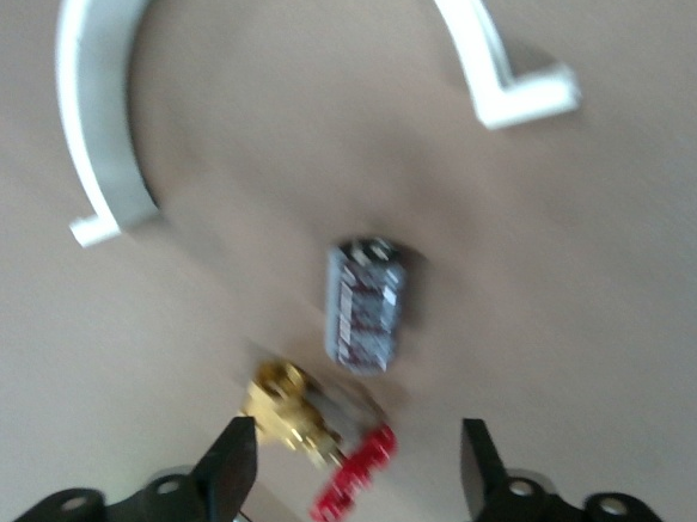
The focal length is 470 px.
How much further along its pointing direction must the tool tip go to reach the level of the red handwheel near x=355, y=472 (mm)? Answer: 26 millimetres
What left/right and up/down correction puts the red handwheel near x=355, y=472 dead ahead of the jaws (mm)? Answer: 3 millimetres to the left, then 21 millimetres down
